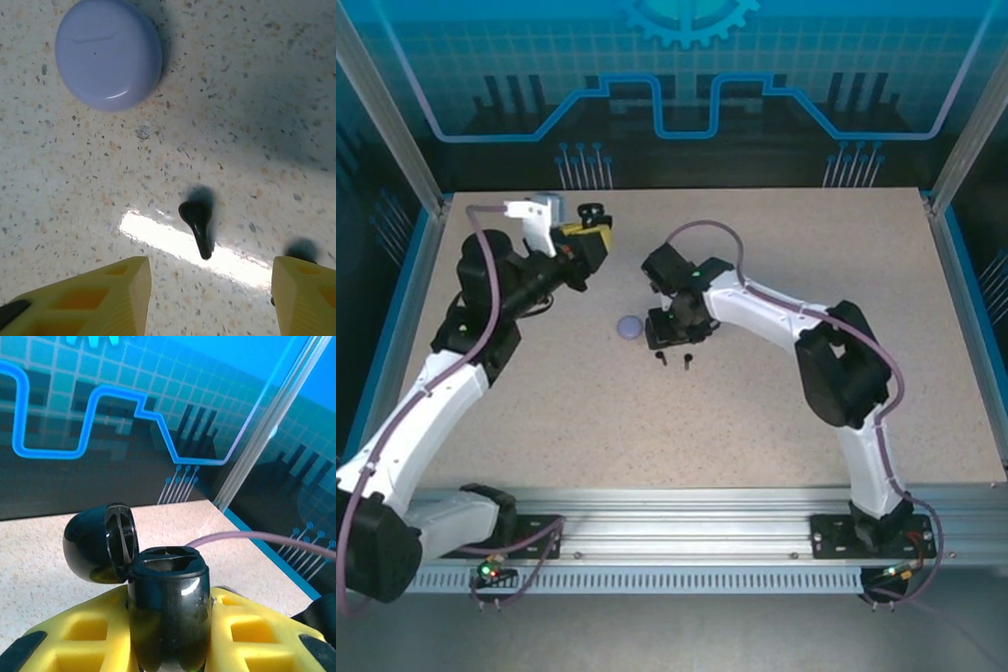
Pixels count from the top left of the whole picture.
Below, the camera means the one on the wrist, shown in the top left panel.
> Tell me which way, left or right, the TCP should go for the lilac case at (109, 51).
Left.
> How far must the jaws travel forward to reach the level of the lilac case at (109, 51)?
0.059 m.
